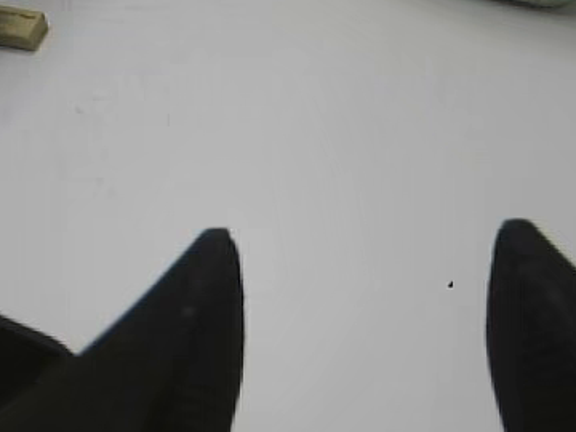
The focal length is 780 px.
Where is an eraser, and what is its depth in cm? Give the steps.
Location: (12, 26)
Edge pixels: (9, 48), (14, 7)
Apparent span = √((14 - 9)² + (48 - 7)²) = 41 px
Physical span ≈ 2.4 cm
Depth = focal length · physical span / apparent span = 780 · 2.4 / 41 = 45.7 cm
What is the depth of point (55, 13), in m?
0.464
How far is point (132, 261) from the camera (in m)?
0.368
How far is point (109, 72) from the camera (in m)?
0.438
